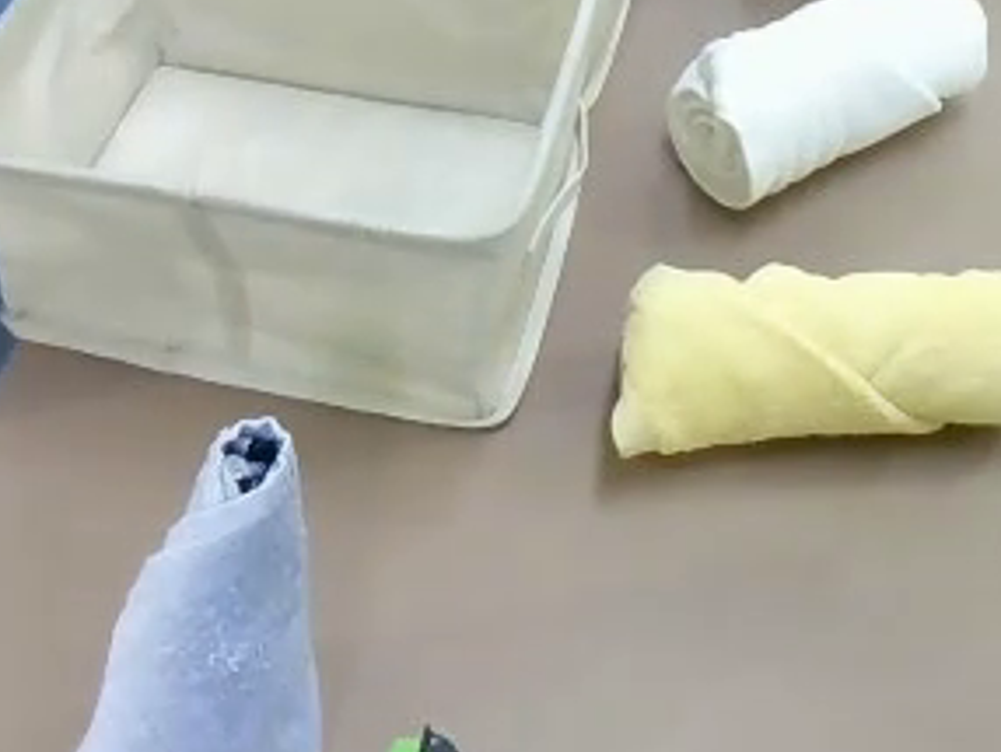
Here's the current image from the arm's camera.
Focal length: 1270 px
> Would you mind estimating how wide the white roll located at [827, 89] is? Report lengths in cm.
about 8.9 centimetres
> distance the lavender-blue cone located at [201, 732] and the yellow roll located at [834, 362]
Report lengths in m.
about 0.320 metres
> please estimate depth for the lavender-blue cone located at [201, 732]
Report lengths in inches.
about 16.1 inches
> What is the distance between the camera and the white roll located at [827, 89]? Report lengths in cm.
about 69.1 centimetres
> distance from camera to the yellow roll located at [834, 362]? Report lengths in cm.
about 57.8 centimetres
